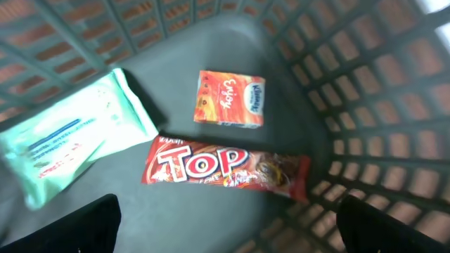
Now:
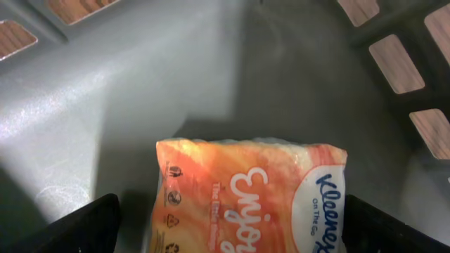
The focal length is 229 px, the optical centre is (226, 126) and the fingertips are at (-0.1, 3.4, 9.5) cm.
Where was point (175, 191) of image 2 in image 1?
[206, 83]
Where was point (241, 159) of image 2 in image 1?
[227, 76]
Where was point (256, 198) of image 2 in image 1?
[231, 87]
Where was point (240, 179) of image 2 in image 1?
[227, 82]
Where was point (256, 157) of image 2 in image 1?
[232, 76]
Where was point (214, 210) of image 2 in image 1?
[218, 90]
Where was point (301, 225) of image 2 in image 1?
[246, 98]
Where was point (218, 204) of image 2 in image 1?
[219, 88]
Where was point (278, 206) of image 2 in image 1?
[239, 91]
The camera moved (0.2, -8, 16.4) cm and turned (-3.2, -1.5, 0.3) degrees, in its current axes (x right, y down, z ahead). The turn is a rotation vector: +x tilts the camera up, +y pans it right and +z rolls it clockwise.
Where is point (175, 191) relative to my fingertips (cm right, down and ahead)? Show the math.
In image 1: (206, 83)
Lens distortion: small
Without the rotation = (206, 83) rotated by (3.2, 1.5, -0.3) degrees = (212, 70)
Disparity in y = 70 - 191 = -121 px
Pixels from centre = 70 - 126 = -56 px
Depth = (focal length × move down - pixels from centre × move ahead) / disparity = (229 × (-8) - (-56) × 16.4) / (-121) = (-1832 - (-918.4)) / (-121) = -913.6 / (-121) = 7.6 cm
Right of the camera = (x - centre x) × depth / focal length = (175 - 226) × 7.6 / 229 = -1.7 cm
Down from the camera = (y - centre y) × depth / focal length = (191 - 126) × 7.6 / 229 = 2.2 cm
From the fingertips = (right, down, depth) - fingertips = (-1.7, 2.2, 7.6) - (-0.1, 3.4, 9.5) = (-1.6, -1.2, -1.9) cm
Between the fingers? no
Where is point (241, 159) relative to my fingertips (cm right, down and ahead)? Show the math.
In image 1: (227, 76)
Lens distortion: small
Without the rotation = (227, 76) rotated by (3.2, 1.5, -0.3) degrees = (233, 62)
Disparity in y = 62 - 159 = -97 px
Pixels from centre = 62 - 126 = -64 px
Depth = (focal length × move down - pixels from centre × move ahead) / disparity = (229 × (-8) - (-64) × 16.4) / (-97) = (-1832 - (-1049.6)) / (-97) = -782.4 / (-97) = 8.1 cm
Right of the camera = (x - centre x) × depth / focal length = (241 - 226) × 8.1 / 229 = 0.5 cm
Down from the camera = (y - centre y) × depth / focal length = (159 - 126) × 8.1 / 229 = 1.2 cm
From the fingertips = (right, down, depth) - fingertips = (0.5, 1.2, 8.1) - (-0.1, 3.4, 9.5) = (0.6, -2.2, -1.4) cm
Between the fingers? no
